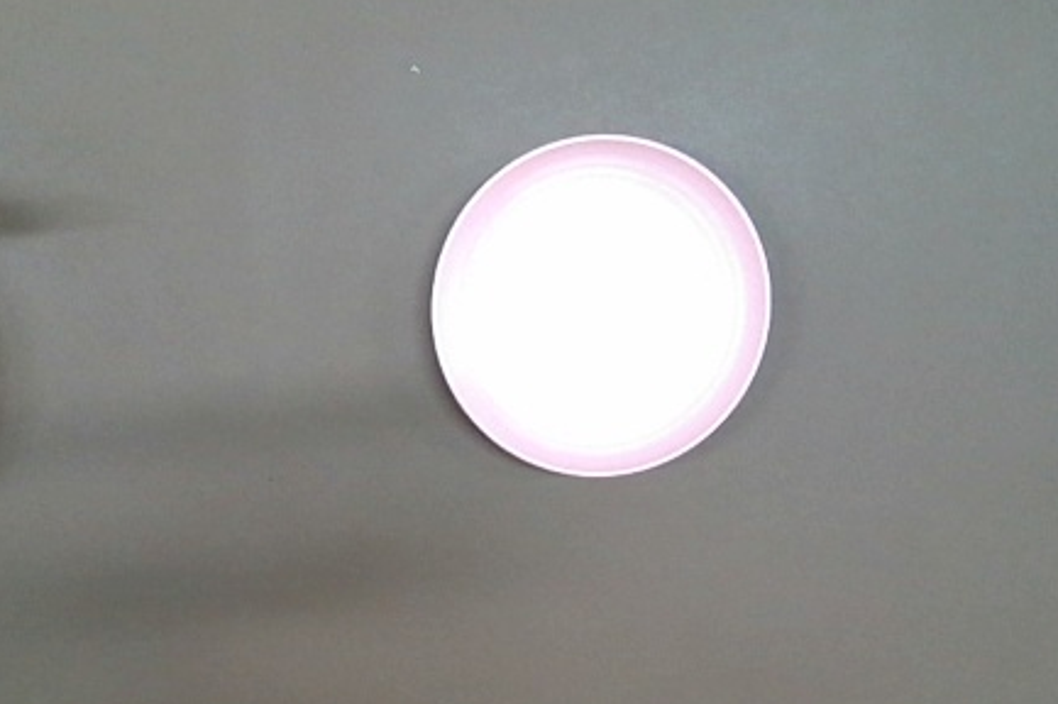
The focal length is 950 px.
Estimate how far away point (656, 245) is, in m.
0.56
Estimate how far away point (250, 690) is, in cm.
62.9
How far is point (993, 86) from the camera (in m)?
0.54
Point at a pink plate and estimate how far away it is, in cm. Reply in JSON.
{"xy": [602, 304], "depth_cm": 56.4}
